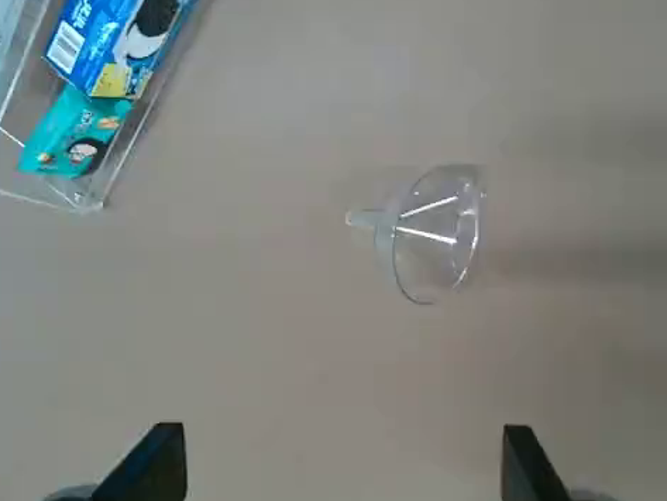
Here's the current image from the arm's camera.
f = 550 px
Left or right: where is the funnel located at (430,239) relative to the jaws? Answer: Pretty sure it's right.
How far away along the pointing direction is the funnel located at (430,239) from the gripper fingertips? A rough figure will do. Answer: Approximately 35 centimetres.
